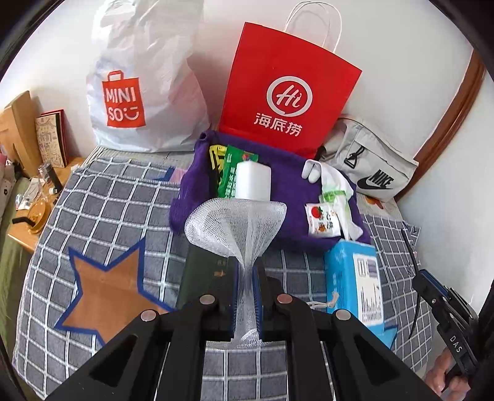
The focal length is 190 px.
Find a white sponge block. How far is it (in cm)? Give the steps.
Pixel: (253, 180)
Edges: (235, 179), (271, 181)
Apparent span = √((271 - 235)² + (181 - 179)²) = 36 px
Actual span ≈ 5.5 cm
Distance = focal length × actual span / apparent span = 190 × 5.5 / 36 = 29.0 cm
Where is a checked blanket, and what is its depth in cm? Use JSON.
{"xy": [102, 200], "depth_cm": 24.9}
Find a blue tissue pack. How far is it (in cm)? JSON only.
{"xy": [355, 278], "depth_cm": 23.0}
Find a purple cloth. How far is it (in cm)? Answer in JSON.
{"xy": [284, 163], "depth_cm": 39.8}
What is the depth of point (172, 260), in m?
0.235
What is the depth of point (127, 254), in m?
0.221
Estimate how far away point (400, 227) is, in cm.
43.9
